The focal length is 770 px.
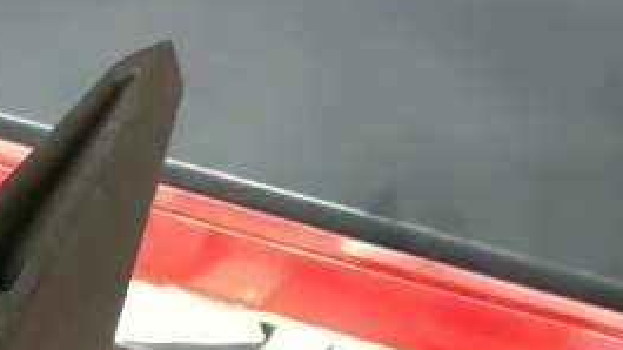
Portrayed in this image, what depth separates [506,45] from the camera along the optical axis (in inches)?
10.42

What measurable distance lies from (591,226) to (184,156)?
0.421 ft

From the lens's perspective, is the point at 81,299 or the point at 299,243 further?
the point at 299,243

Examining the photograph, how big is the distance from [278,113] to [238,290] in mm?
58

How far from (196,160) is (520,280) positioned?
0.349 feet

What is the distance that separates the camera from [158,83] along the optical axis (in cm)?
11.0

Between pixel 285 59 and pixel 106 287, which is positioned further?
pixel 285 59

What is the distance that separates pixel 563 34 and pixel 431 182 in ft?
0.256

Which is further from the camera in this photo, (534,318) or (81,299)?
(534,318)

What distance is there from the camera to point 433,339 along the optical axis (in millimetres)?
243

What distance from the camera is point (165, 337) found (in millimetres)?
651

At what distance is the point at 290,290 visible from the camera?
0.249 metres

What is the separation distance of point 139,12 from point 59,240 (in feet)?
0.693

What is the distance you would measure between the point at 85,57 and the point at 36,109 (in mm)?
24

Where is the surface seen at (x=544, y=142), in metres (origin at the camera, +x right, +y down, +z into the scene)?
(0.076, -0.010, 0.245)

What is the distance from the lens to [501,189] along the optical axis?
9.37 inches

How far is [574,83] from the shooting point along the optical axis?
0.255m

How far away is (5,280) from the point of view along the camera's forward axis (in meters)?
0.085

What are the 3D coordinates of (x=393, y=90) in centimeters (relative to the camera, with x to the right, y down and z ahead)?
(2.8, -2.9, 25.9)

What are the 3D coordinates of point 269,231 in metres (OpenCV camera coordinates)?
(-0.012, 0.017, 0.241)

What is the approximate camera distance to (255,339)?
25.39 inches
